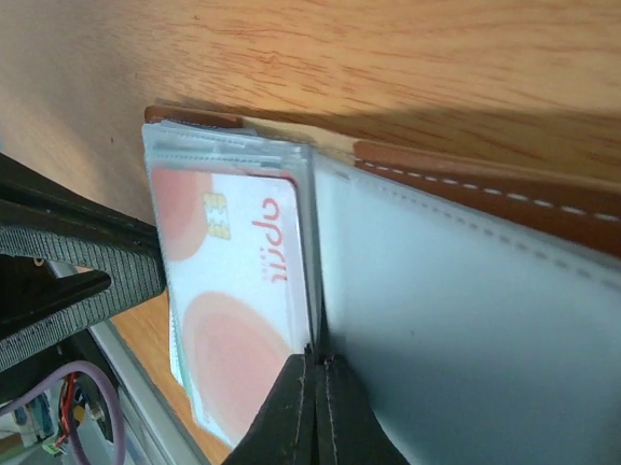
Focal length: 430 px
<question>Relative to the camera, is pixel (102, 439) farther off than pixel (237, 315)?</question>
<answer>Yes</answer>
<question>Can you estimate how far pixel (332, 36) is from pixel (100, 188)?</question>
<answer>7.0 in</answer>
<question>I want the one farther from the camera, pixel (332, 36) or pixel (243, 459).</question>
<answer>Pixel (332, 36)</answer>
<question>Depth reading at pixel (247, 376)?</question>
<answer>4.5 in</answer>
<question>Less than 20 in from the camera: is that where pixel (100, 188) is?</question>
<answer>Yes</answer>
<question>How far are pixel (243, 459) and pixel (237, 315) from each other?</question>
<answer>2.2 in</answer>
